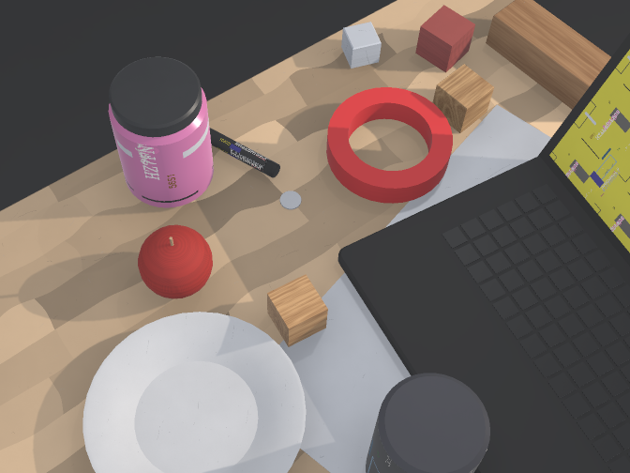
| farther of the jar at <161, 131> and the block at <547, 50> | The block |
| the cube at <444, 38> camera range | 87.5 cm |
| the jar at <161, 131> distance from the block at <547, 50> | 38.1 cm |
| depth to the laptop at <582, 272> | 77.9 cm |
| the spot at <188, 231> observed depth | 74.3 cm |
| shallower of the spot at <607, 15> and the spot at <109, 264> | The spot at <109, 264> |
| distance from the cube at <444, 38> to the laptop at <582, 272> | 25.8 cm |
